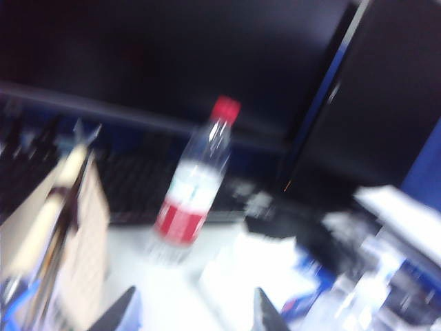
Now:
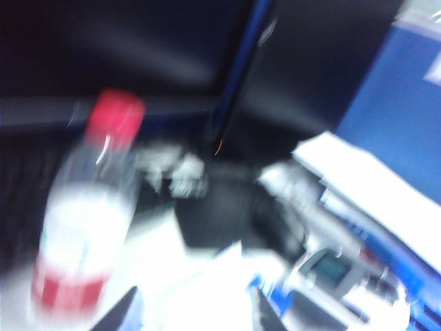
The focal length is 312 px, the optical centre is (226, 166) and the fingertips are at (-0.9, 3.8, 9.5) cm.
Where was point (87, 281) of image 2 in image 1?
[192, 212]
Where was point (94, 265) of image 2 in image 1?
[197, 205]
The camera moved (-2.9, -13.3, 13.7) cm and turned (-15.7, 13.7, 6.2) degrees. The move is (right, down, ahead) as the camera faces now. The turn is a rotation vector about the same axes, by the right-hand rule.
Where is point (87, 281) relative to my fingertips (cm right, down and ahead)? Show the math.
In image 1: (192, 212)
Lens distortion: small
With the camera's turn undone = (192, 212) rotated by (15.7, -13.7, -6.2) degrees = (114, 134)
Disparity in y = 134 - 281 = -147 px
Pixels from centre = 134 - 166 = -32 px
Depth = (focal length × move down - pixels from centre × move ahead) / disparity = (312 × (-13.3) - (-32) × 13.7) / (-147) = (-4149.6 - (-438.4)) / (-147) = -3711.2 / (-147) = 25.2 cm
Right of the camera ≈ -11.1 cm
Down from the camera ≈ 9.2 cm
Offset = (right, down, depth) - fingertips = (-11.1, 9.2, 25.2) - (-0.9, 3.8, 9.5) = (-10.2, 5.4, 15.7) cm
Between the fingers? no
